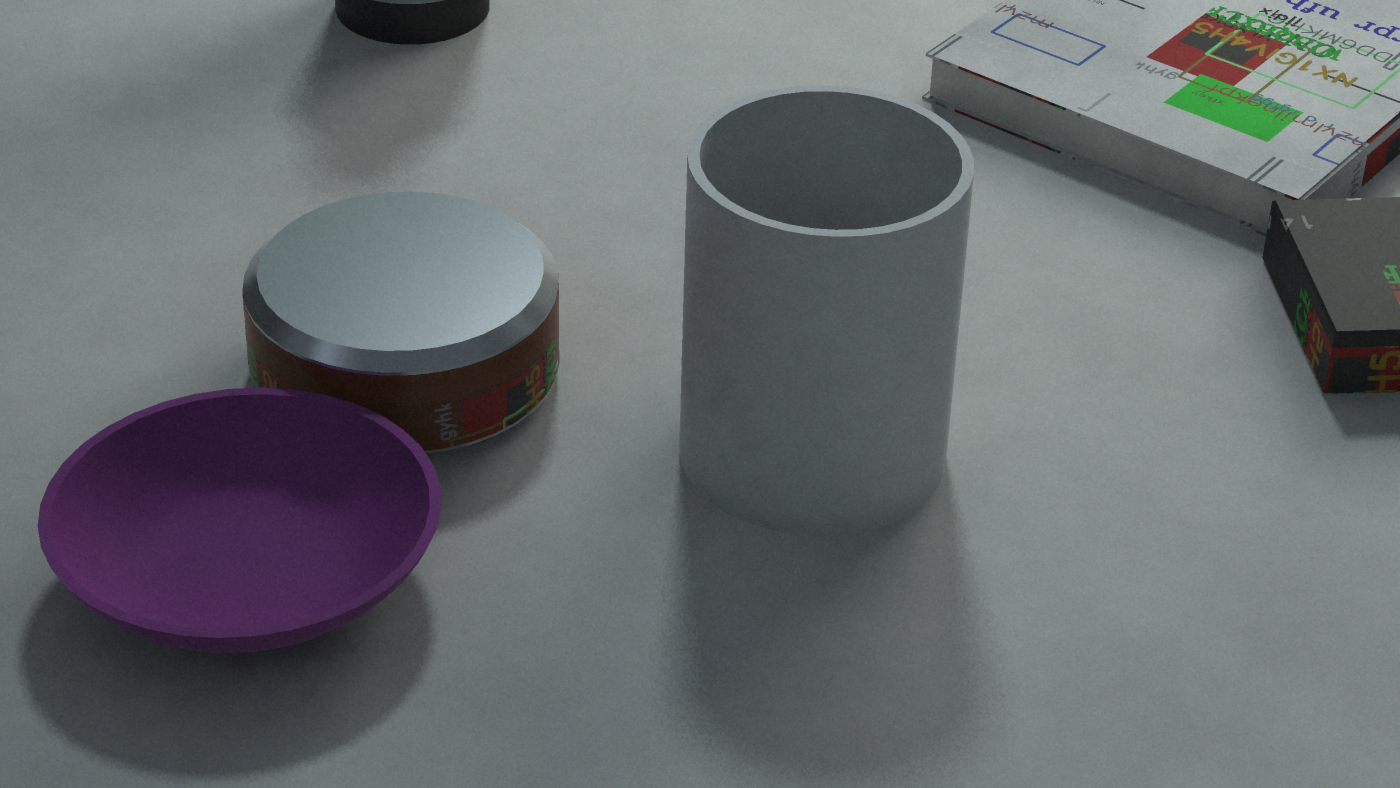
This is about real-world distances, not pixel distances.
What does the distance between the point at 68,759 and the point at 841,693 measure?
18.3cm

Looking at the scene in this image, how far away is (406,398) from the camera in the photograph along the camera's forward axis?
743 millimetres

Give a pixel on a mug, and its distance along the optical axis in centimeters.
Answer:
[821, 311], 69.6 centimeters

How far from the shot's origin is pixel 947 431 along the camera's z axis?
0.751 meters

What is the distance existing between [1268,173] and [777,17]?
188mm

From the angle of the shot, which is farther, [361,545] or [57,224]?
[57,224]

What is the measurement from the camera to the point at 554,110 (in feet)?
2.972

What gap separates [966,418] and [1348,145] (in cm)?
17.4

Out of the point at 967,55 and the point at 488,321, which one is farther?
the point at 967,55

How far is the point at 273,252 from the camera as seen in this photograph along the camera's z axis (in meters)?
0.774

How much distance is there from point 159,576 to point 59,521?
2.8 centimetres

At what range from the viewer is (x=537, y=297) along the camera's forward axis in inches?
29.95

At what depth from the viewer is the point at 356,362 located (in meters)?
0.738

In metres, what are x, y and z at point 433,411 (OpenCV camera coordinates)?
(-0.070, 0.005, 0.747)

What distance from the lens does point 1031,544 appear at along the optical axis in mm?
737

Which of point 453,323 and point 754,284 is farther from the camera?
point 453,323

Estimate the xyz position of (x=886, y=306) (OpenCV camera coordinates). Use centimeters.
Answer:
(4.6, -2.1, 69.8)

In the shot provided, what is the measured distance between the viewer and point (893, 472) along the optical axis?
732 mm
